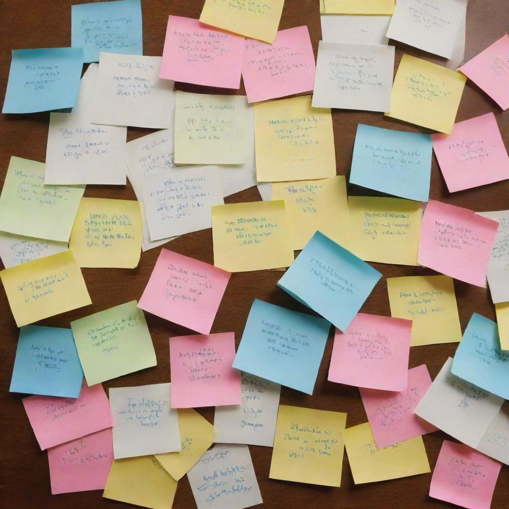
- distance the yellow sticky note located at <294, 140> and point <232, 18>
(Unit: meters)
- 0.129 metres
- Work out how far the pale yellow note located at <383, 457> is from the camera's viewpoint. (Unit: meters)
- 0.725 metres
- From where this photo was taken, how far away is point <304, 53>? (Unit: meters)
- 0.697 metres
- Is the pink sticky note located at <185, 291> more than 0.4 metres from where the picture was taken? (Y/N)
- Y
